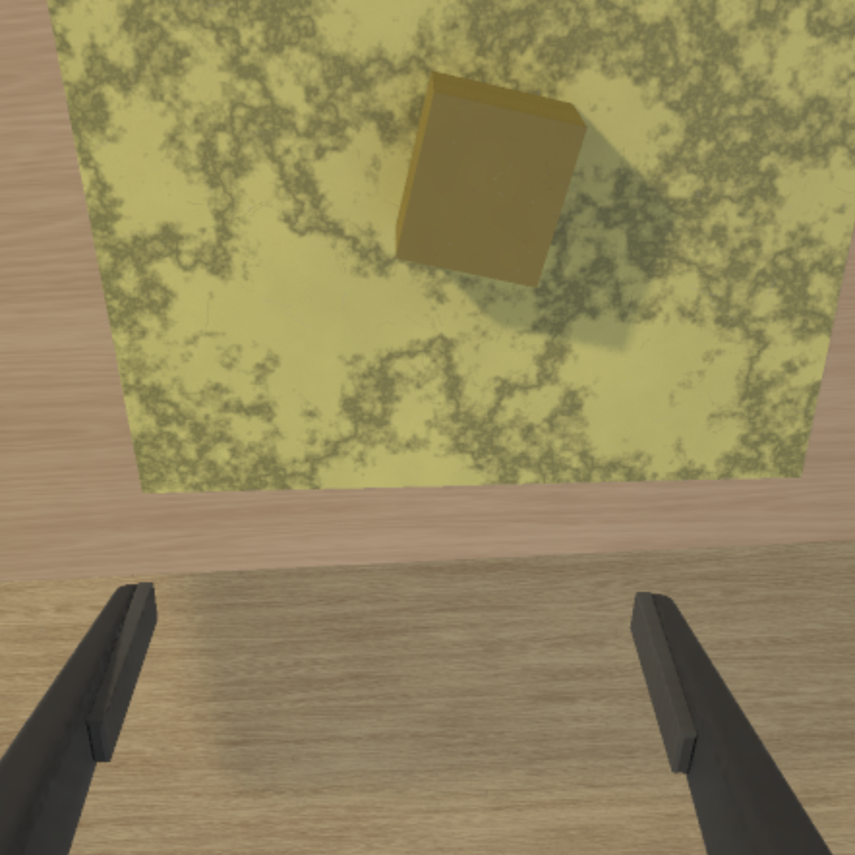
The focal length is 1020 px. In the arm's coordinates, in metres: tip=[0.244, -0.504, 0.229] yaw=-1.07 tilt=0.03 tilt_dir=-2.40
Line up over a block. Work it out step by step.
Block: at (486, 178)
Spot straight below the gripper: (397, 122)
Gap right in the picture ≈ 0.032 m
Gap up in the picture ≈ -0.011 m
Picture right, in the arm's axes = (cos(yaw), sin(yaw)) = (cos(-1.07), sin(-1.07)) = (0.480, -0.877)
Picture up, in the arm's axes = (-sin(yaw), cos(yaw)) = (0.877, 0.480)
Move = gap right * picture right + gap up * picture up = 0.032 * (0.480, -0.877) + (-0.011) * (0.877, 0.480) = (0.006, -0.033) m
Target = tip + move = (0.244, -0.504) + (0.006, -0.033) = (0.250, -0.537) m
Length of the move = sqrt(0.006^2 + (-0.033)^2) = 0.034 m
Lined up to begin with (within 0.02 m)? 0.034 >= 0.02, so no
